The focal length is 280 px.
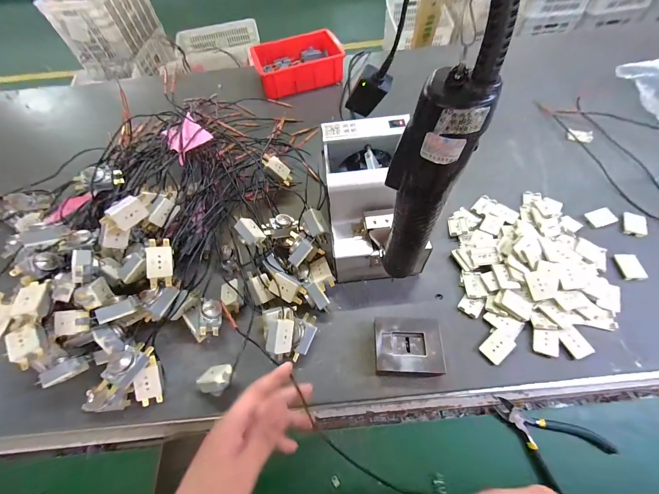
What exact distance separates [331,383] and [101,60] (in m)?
2.122

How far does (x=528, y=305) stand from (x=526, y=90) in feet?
6.599

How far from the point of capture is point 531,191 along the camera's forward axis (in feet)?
1.556

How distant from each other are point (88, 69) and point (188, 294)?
2008 mm

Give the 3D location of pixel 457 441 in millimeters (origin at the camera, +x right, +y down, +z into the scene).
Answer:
(159, 243, 351)

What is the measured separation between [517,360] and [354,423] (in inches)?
8.65

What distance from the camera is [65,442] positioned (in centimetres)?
36.2

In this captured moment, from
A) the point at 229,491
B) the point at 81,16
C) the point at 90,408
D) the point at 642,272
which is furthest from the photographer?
the point at 81,16

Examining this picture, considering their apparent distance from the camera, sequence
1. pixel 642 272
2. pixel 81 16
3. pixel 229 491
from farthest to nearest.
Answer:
pixel 81 16 → pixel 642 272 → pixel 229 491

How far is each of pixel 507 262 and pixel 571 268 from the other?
3.05 inches

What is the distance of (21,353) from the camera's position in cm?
30.8

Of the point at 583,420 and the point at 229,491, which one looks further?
the point at 583,420

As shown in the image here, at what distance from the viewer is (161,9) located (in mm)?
1804

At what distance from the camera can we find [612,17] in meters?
1.465

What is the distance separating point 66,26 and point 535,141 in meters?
2.295

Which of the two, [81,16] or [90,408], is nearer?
[90,408]

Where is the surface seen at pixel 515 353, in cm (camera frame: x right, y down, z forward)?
(23.3, 13.3, 35.2)

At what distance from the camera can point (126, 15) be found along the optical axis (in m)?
1.598

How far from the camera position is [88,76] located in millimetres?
1616

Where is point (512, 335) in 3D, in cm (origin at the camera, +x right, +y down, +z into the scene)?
(23.0, 11.1, 35.5)

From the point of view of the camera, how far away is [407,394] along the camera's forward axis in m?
0.349

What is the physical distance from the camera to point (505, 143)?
53.6 centimetres

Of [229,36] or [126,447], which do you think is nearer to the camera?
[126,447]
